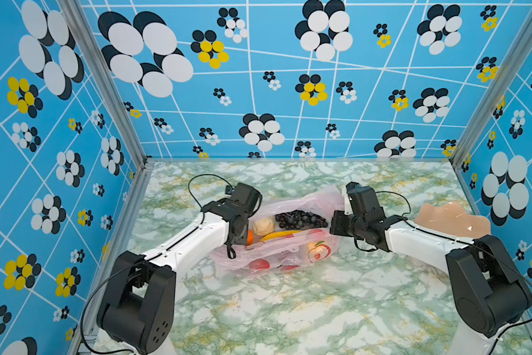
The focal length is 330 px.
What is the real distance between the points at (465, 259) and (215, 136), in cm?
91.2
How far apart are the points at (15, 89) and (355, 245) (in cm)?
83.8
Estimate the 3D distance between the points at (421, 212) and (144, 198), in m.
0.90
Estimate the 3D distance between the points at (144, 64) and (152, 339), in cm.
80.4
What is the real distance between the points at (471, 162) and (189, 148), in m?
1.03
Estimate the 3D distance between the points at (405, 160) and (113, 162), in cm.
103.9
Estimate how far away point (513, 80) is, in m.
0.97
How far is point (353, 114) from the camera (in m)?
1.12
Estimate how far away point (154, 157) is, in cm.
125.2
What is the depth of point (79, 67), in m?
0.89
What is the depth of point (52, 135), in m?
0.79
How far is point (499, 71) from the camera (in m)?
0.98
